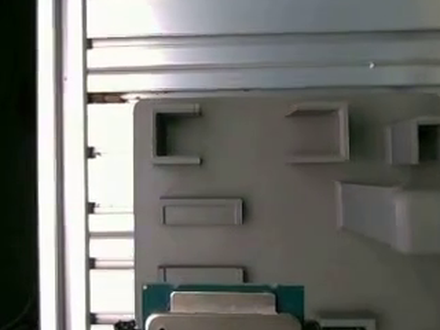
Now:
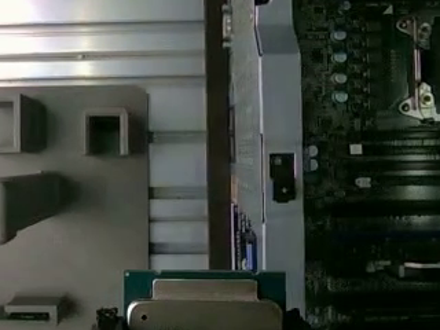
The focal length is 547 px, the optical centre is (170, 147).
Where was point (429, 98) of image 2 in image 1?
out of view
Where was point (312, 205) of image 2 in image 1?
out of view
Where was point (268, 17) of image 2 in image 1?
out of view
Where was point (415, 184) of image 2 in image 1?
out of view
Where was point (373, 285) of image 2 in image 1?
out of view
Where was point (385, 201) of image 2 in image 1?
out of view
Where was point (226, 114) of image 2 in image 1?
out of view
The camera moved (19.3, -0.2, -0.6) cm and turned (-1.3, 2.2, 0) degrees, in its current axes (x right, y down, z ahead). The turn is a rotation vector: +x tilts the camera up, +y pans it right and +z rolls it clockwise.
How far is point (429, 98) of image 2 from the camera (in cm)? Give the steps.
In image 1: out of view, so can't triangulate
Estimated depth ≈ 36.1 cm
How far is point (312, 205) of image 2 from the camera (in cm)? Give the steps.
In image 1: out of view, so can't triangulate
Estimated depth ≈ 36.8 cm
